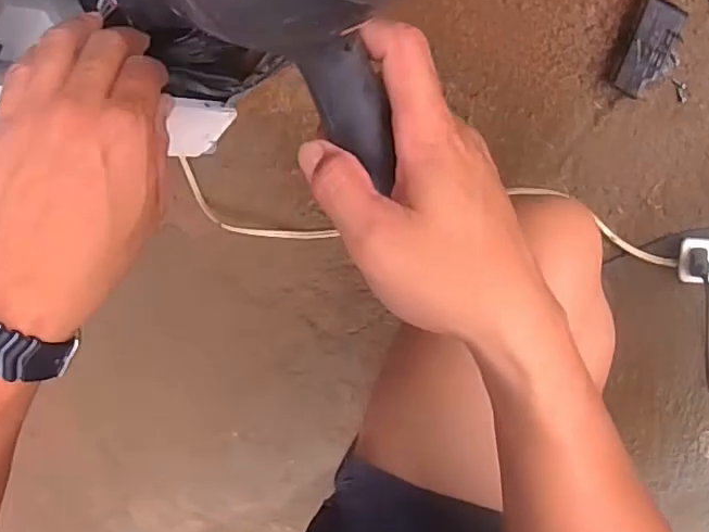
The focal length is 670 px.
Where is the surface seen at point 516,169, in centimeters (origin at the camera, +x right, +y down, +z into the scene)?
(17.1, -9.7, 67.9)

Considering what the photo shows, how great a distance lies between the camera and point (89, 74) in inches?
10.86

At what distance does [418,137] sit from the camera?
26.7 centimetres

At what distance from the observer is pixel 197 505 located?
1.012m

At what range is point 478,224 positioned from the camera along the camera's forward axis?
0.264 metres

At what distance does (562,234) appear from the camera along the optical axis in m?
0.505

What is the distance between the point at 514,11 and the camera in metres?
0.652

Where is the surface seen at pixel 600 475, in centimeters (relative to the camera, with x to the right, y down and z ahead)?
(11.4, 9.3, 27.7)

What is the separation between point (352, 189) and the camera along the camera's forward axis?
273 millimetres

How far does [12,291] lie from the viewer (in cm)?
25.4

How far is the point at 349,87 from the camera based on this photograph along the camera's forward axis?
0.274 m

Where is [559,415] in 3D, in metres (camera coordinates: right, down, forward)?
(0.089, 0.063, 0.271)
